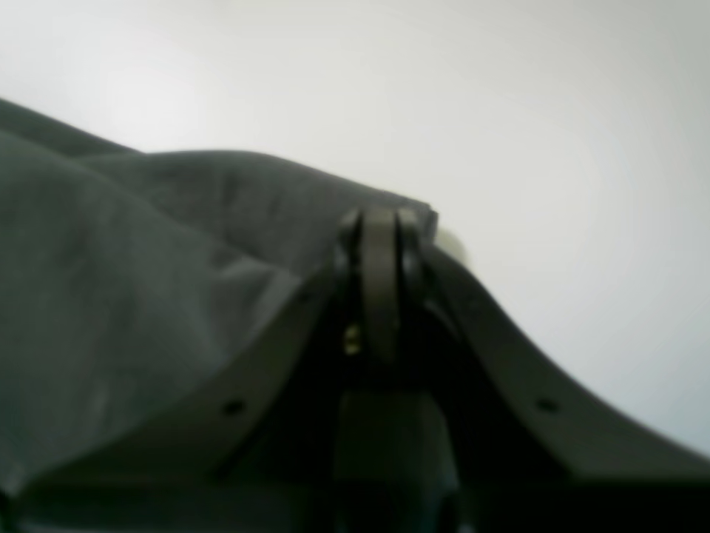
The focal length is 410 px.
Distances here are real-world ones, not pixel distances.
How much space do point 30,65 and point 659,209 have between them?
0.777ft

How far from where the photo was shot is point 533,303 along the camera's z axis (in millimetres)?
148

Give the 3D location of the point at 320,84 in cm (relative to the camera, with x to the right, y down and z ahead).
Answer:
(-1.2, -6.6, 15.0)

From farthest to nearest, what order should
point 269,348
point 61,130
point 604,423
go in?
point 61,130, point 269,348, point 604,423

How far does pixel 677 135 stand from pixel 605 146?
0.031 meters

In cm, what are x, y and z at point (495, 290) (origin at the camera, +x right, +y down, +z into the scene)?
(5.3, 0.9, 14.9)

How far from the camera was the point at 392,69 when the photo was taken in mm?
150

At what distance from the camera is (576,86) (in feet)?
0.498

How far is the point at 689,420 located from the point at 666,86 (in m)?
0.132

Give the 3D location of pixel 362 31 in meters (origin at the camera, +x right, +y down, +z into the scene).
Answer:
(0.003, -0.087, 0.151)

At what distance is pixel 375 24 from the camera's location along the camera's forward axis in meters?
0.151

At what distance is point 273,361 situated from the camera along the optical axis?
6.9 cm

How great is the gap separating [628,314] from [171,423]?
0.522 ft

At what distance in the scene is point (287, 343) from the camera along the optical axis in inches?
2.88

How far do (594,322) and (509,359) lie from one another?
0.106 metres

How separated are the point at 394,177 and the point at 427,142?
0.060 ft

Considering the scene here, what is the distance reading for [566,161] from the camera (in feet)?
0.494

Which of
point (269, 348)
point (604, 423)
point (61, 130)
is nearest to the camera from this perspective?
point (604, 423)

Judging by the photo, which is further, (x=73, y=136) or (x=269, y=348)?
(x=73, y=136)

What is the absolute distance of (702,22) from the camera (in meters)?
0.154

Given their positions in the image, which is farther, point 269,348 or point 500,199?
point 500,199

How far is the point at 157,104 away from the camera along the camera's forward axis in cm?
14.8

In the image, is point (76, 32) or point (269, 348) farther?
point (76, 32)
